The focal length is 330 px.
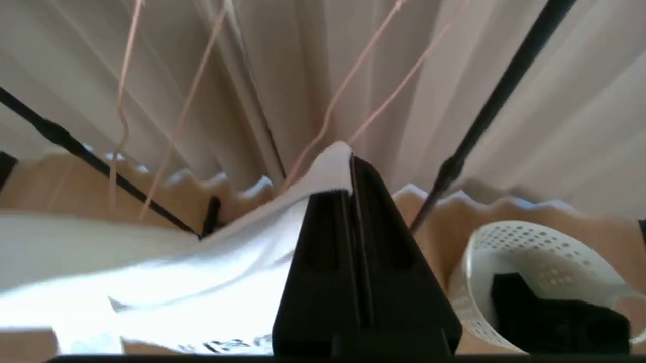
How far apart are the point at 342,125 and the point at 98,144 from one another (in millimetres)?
1008

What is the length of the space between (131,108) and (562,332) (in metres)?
1.435

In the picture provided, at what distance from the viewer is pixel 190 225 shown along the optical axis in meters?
1.458

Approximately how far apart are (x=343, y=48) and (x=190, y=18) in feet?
1.137

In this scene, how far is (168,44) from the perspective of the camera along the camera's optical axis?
77.1cm

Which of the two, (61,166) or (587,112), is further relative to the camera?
(61,166)

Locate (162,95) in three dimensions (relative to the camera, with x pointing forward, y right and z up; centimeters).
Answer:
(97.0, -47.0, 25.5)

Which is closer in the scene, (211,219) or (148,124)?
(148,124)

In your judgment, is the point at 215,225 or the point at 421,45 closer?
the point at 421,45

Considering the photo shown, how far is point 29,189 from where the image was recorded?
63.13 inches

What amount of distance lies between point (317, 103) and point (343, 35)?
254 millimetres

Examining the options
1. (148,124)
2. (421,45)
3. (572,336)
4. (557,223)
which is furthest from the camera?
(557,223)

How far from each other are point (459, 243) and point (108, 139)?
4.775ft

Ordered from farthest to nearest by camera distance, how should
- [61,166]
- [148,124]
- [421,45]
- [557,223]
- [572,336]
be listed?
[61,166]
[557,223]
[148,124]
[572,336]
[421,45]

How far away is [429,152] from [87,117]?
3.920 ft

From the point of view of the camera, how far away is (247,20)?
658mm

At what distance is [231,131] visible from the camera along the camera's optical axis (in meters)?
1.105

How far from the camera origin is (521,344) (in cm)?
96.4

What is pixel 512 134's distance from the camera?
0.963m

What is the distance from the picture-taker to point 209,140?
3.604 feet

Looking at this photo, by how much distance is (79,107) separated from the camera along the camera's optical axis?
1.066 metres

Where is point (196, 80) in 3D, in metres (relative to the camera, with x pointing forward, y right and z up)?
(0.844, -0.320, 0.261)

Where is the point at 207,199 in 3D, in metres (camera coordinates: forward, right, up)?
(1.510, -0.520, -0.083)
